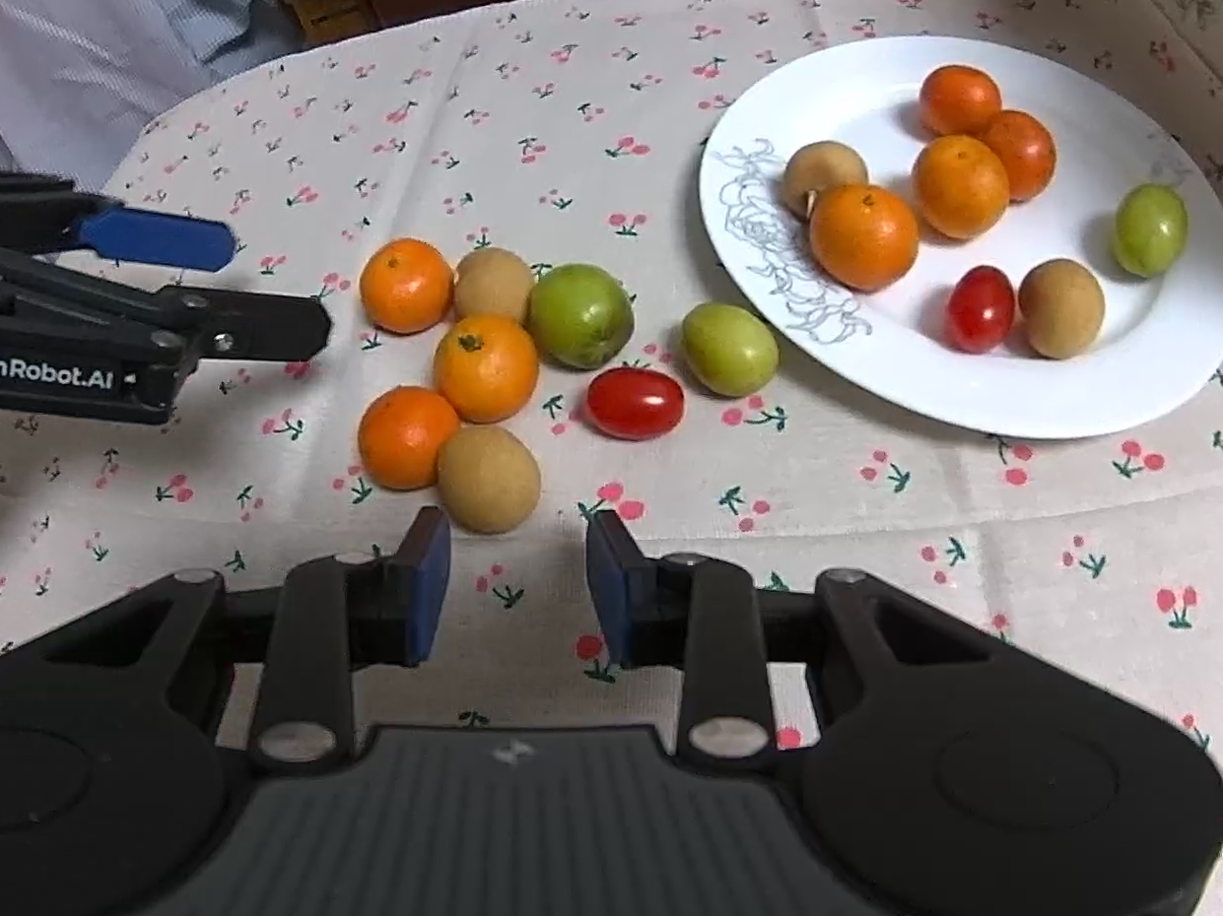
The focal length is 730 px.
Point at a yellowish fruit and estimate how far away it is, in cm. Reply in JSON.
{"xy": [491, 484], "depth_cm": 18.4}
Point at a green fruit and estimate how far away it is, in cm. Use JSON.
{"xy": [578, 315], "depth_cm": 21.1}
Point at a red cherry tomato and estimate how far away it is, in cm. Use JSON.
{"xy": [633, 404], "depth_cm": 19.6}
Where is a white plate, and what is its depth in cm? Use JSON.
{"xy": [808, 93], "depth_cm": 26.7}
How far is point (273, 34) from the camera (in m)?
0.634
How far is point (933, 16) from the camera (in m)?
0.300
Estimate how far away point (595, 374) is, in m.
0.222
